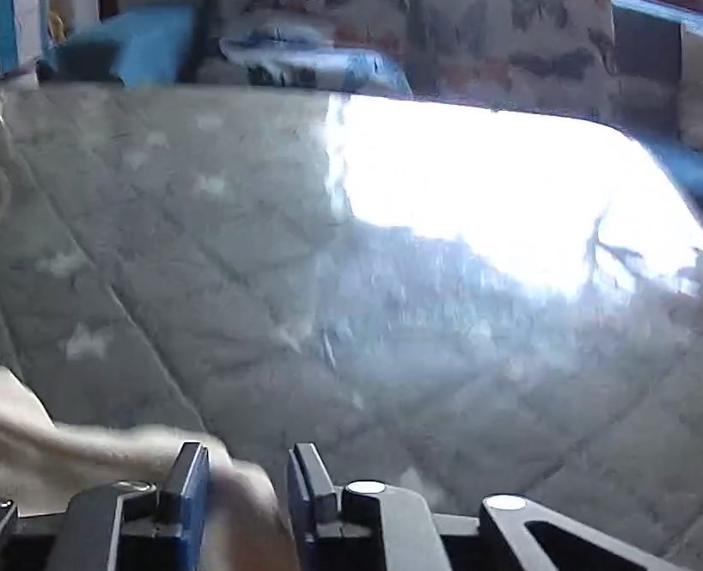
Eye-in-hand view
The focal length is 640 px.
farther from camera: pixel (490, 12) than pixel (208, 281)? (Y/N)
Y.
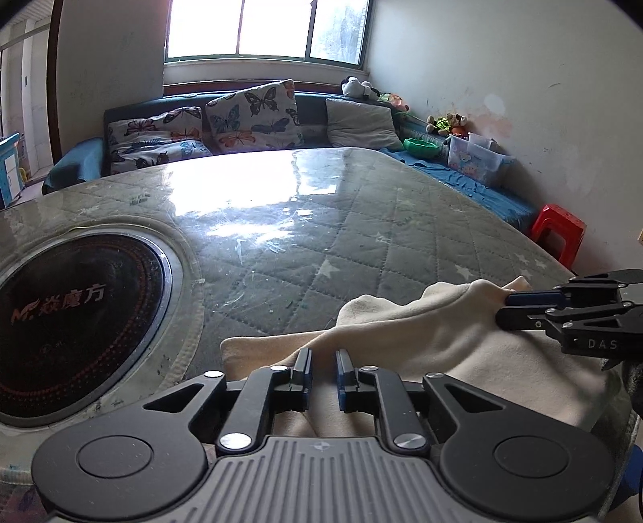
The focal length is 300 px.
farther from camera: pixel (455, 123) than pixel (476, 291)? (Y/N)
Y.
